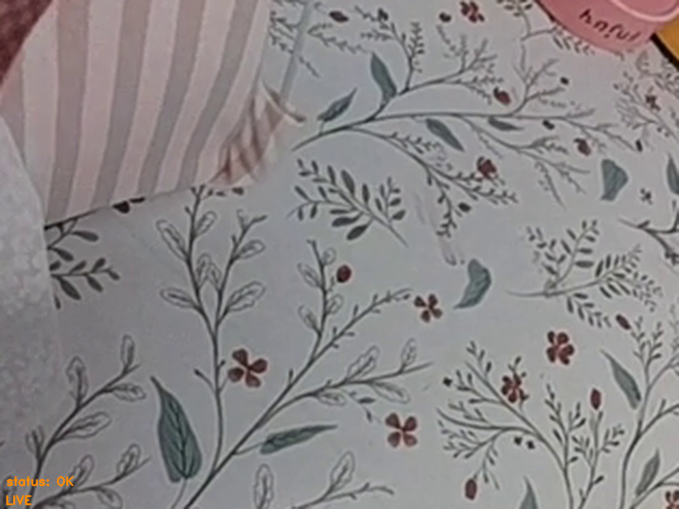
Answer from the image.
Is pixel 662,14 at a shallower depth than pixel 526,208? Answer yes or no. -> No.
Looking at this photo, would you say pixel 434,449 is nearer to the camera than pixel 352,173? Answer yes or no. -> Yes.
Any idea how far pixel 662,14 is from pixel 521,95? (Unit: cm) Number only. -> 13.4
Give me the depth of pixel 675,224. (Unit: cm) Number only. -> 39.7
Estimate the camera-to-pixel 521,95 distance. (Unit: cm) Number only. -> 38.5
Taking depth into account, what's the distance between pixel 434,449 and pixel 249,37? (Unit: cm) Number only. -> 16.3
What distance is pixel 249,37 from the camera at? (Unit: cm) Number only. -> 21.1
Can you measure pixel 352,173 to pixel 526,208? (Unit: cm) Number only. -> 9.4
